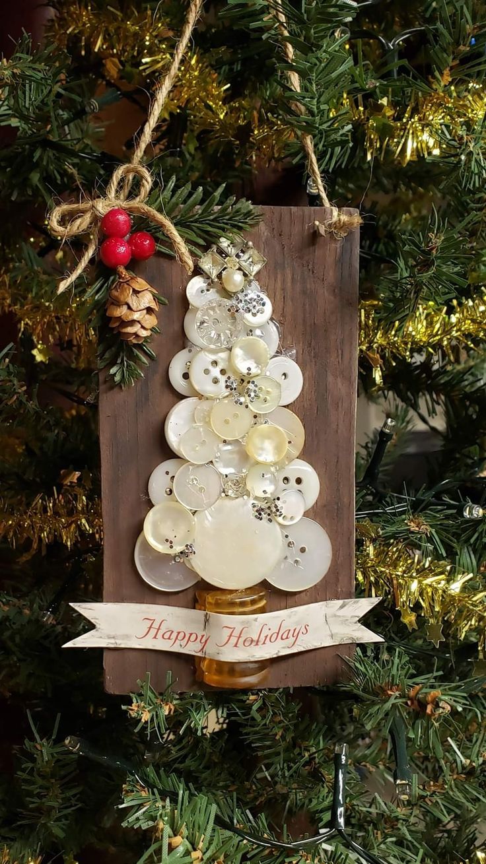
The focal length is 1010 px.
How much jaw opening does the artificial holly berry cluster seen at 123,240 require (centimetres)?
about 1.5 cm
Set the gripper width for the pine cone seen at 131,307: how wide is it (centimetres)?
about 1.3 cm
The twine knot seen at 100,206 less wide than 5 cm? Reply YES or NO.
YES
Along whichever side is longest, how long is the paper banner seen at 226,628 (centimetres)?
about 8.5 cm
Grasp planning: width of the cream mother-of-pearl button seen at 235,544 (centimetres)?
about 2.5 cm
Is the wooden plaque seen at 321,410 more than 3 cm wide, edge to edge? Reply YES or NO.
YES
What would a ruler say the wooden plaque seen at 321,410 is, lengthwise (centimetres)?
about 13.5 cm
